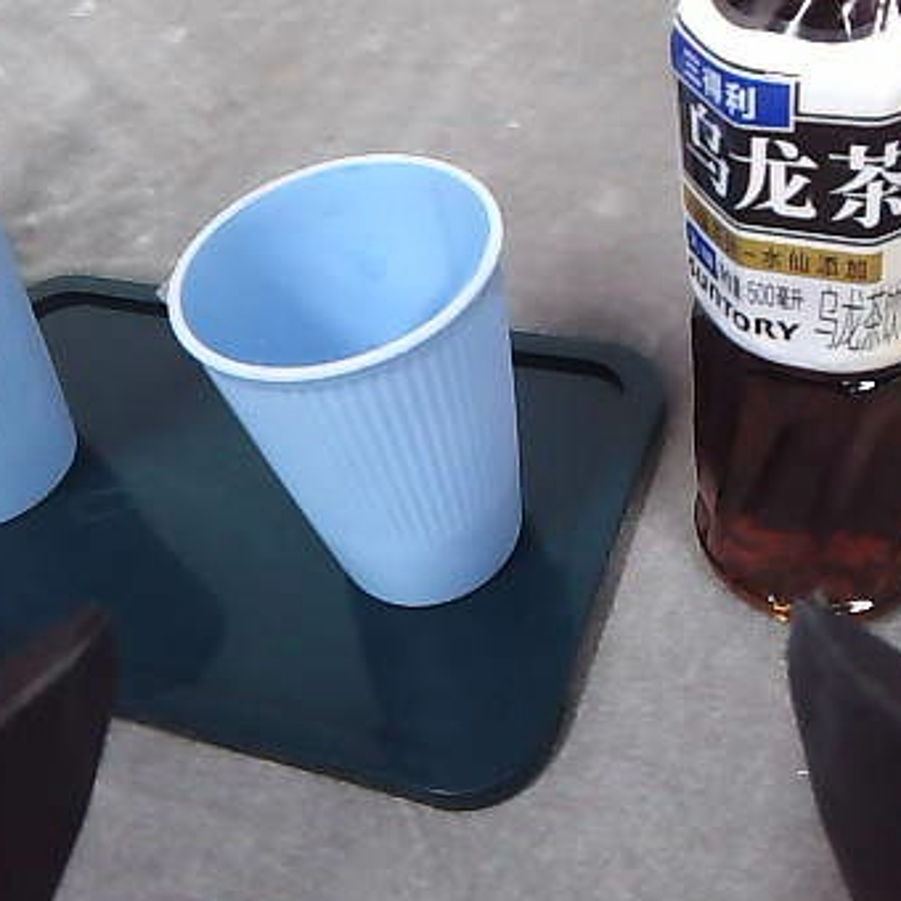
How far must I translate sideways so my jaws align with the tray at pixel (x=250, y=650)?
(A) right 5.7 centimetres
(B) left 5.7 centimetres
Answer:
B
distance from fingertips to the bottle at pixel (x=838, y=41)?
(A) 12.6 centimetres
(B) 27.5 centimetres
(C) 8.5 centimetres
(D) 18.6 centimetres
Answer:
A
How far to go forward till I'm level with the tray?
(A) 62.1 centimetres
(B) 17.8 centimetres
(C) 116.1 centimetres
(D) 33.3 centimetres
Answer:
B
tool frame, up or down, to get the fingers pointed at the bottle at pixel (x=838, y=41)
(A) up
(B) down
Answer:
A
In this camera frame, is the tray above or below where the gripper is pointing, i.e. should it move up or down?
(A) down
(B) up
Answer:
A
